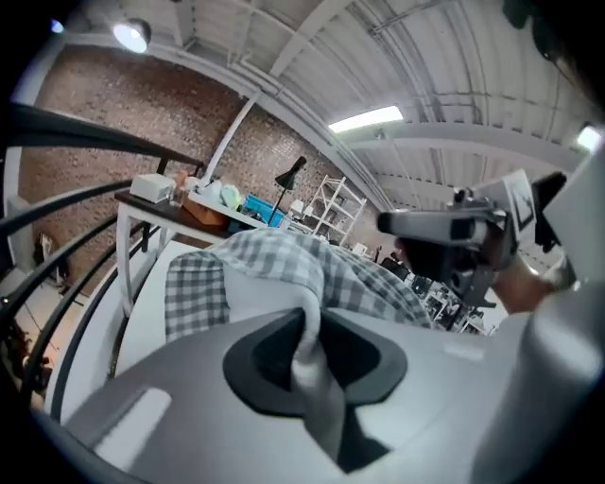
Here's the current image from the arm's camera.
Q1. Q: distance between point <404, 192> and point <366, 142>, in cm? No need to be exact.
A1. Approximately 234 cm.

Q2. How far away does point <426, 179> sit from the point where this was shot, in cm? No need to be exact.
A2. Approximately 249 cm.

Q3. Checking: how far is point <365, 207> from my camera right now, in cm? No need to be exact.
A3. Approximately 426 cm.

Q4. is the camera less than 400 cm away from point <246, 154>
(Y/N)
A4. Y.

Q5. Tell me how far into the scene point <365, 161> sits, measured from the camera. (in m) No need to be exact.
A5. Approximately 3.32 m.

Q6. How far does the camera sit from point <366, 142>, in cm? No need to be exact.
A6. Approximately 214 cm.

